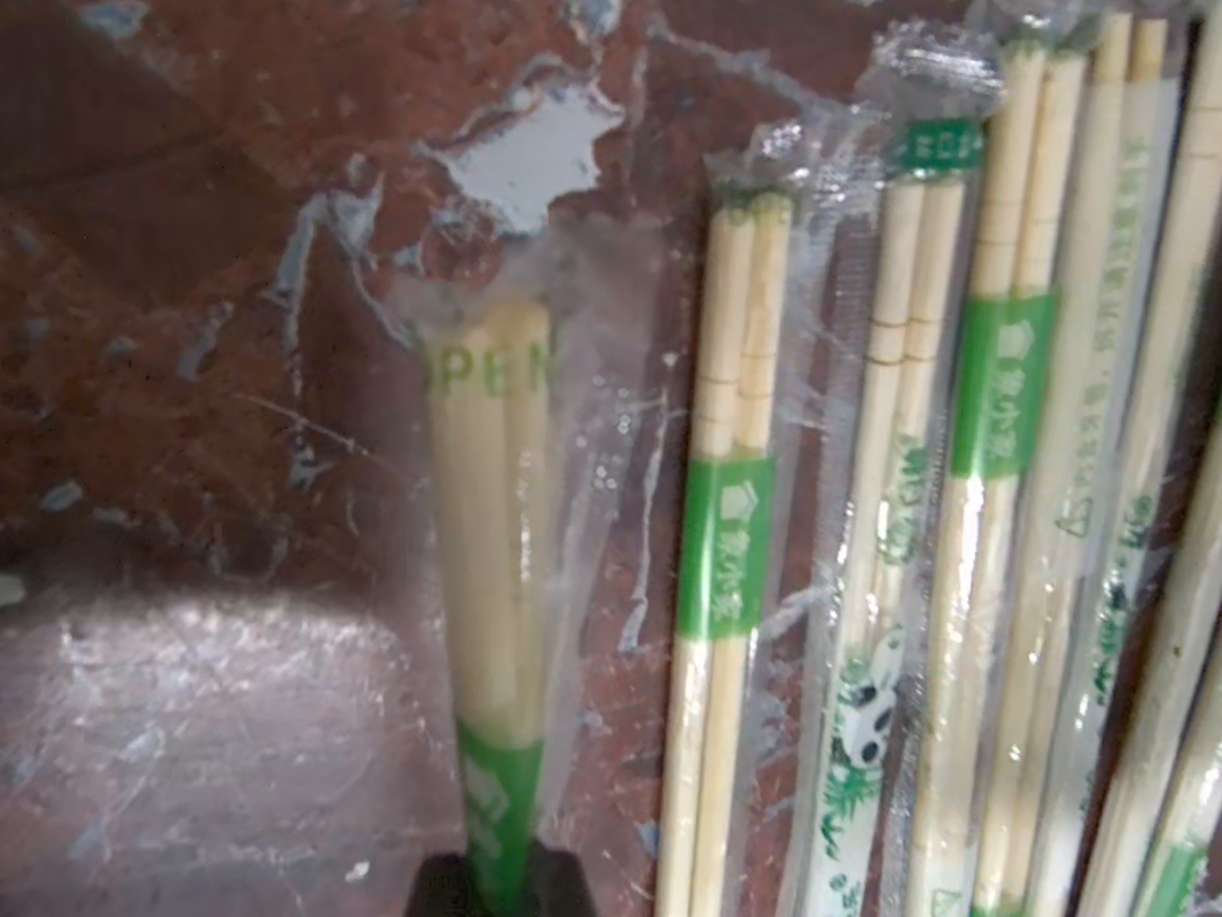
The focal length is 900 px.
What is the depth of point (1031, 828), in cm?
17.1
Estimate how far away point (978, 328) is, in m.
0.129
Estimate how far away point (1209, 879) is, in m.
0.209
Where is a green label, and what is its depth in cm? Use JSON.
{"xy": [724, 484], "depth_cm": 12.2}
